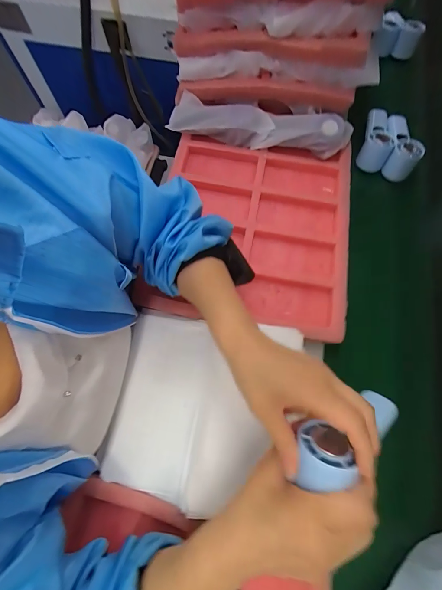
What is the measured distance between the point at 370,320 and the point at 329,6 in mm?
546

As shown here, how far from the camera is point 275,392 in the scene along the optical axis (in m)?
0.24

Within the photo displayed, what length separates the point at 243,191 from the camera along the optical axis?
53.5 cm

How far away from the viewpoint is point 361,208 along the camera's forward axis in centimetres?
67.4

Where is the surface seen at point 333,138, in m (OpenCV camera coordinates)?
(0.206, -0.289, 0.524)

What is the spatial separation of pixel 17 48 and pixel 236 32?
788mm

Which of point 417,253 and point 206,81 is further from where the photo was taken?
point 417,253

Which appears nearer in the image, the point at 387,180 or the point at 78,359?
the point at 78,359

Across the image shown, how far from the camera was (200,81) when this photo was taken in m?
0.54

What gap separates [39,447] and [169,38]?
0.91 metres

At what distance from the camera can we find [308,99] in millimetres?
548

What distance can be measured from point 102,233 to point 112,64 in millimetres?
847

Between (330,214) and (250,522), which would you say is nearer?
(250,522)

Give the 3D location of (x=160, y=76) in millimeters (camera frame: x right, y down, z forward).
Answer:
(-176, -639, 833)

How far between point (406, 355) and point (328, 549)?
486 mm

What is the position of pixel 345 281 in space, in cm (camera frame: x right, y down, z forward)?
(19.9, -2.1, 45.6)

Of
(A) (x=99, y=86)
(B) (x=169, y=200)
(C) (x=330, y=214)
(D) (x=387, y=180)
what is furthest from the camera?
(A) (x=99, y=86)

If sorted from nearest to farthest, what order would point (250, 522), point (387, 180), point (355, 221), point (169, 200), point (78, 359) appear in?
point (250, 522), point (78, 359), point (169, 200), point (387, 180), point (355, 221)

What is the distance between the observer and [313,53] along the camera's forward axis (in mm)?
488

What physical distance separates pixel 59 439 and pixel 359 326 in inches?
22.52

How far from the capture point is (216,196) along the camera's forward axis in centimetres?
55.7

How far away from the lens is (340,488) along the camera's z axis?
8.67 inches

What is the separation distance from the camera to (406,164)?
1.824 feet
